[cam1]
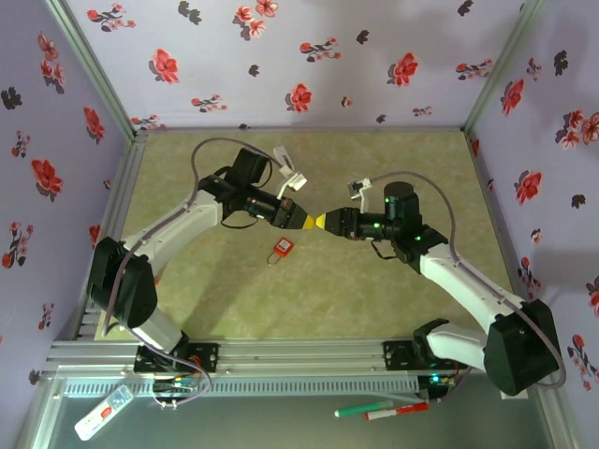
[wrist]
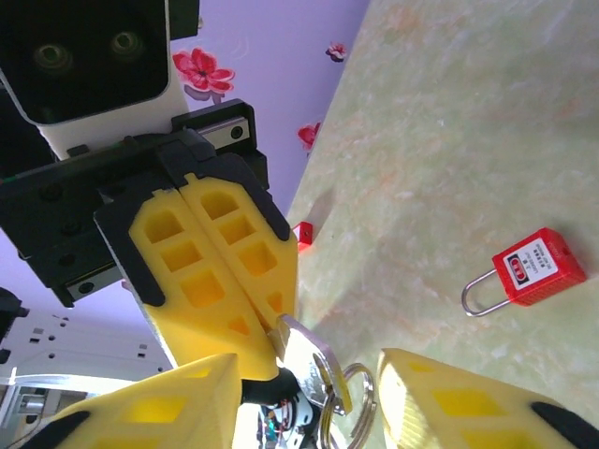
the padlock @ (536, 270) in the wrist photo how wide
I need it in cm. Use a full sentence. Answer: The padlock @ (536, 270) in the wrist photo measures 4 cm across.
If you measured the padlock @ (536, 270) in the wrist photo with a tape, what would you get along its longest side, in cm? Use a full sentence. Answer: From one end to the other, the padlock @ (536, 270) in the wrist photo is roughly 9 cm.
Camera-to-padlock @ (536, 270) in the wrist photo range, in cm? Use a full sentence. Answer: The distance from the camera to the padlock @ (536, 270) in the wrist photo is 25 cm.
